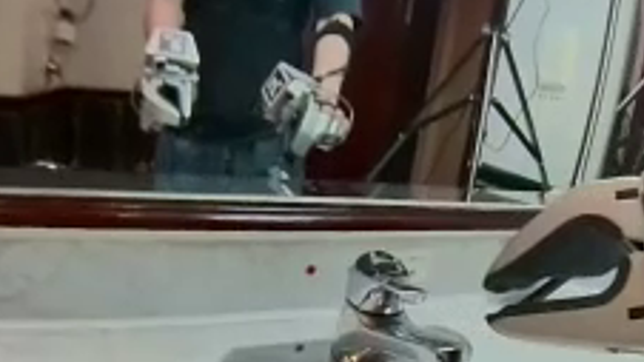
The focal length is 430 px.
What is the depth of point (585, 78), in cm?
91.1
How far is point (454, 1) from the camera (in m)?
1.739
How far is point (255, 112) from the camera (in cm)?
104.0
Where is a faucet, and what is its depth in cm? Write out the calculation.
Pixel: (380, 337)
Edges: (400, 260), (400, 360)
Size in the image = 360 − 260 = 100 px
Actual size ≈ 8.5 cm
Depth = focal length × actual size ÷ size in the image = 430 × 8.5 ÷ 100 = 36.5 cm
